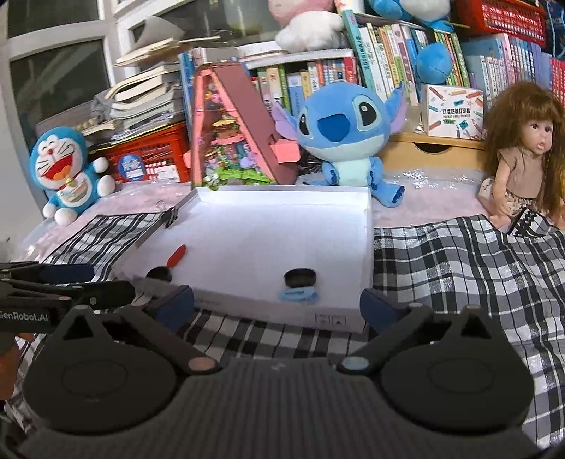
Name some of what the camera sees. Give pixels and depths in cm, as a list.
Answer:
- red-handled black scoop (170, 263): 32.1 cm
- white shallow tray (268, 311): 22.5 cm
- Doraemon plush (67, 173): 48.6 cm
- black round lid (299, 277): 27.1 cm
- blue clip (298, 294): 25.2 cm

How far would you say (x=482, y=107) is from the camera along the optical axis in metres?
0.340

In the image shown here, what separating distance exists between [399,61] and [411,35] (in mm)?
67

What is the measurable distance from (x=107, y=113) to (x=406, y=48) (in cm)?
71.9

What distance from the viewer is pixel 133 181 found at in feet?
2.015

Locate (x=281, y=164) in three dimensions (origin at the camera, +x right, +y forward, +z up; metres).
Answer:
(0.003, 0.441, 0.103)

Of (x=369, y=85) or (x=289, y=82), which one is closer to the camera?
(x=369, y=85)

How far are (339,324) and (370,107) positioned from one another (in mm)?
287

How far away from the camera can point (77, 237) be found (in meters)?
0.430

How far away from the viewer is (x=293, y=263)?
30.5cm

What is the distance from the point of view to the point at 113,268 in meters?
0.285

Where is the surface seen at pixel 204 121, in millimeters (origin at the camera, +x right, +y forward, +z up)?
(-123, 398, 171)

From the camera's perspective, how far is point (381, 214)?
371mm

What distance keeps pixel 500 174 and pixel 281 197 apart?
37.2cm

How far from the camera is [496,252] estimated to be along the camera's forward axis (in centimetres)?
24.9

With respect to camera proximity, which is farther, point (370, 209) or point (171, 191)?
point (171, 191)

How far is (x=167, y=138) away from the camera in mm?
520

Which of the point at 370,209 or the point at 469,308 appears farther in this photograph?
the point at 370,209
